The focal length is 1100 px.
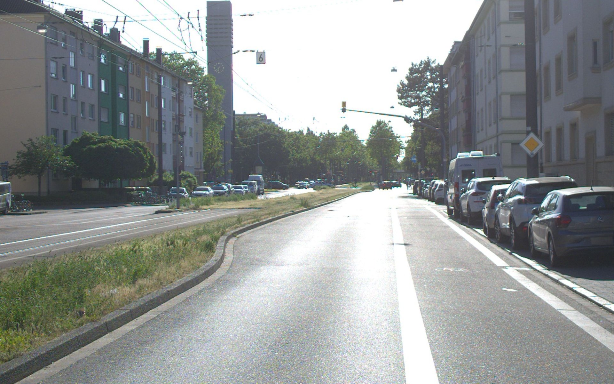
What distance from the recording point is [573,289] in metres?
16.9

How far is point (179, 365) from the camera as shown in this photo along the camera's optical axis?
902 centimetres

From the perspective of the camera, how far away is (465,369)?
9.37 m

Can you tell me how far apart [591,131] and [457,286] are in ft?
88.8

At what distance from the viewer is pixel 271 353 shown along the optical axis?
9.70m

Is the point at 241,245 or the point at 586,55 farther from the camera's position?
the point at 586,55

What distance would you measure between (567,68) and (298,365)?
4085 centimetres

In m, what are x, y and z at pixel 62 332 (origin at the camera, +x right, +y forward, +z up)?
(-2.24, 10.09, -1.32)

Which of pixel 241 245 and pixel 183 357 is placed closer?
pixel 183 357

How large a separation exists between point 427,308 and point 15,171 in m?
65.6

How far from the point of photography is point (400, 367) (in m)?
9.15

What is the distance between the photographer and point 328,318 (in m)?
12.4

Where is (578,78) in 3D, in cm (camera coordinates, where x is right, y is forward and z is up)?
(1018, 4082, 406)

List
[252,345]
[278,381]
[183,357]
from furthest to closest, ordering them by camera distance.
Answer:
[252,345]
[183,357]
[278,381]

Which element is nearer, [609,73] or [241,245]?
[241,245]

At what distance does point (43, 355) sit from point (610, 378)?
4.61 meters

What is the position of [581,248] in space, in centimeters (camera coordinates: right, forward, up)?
(501, 1989, -109)

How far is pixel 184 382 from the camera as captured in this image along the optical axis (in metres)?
8.30

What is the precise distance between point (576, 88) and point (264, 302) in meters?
30.2

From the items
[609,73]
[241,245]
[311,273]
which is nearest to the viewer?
[311,273]

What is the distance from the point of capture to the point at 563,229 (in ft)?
66.5

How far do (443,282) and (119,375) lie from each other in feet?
31.3

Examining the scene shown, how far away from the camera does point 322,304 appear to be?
13710 mm
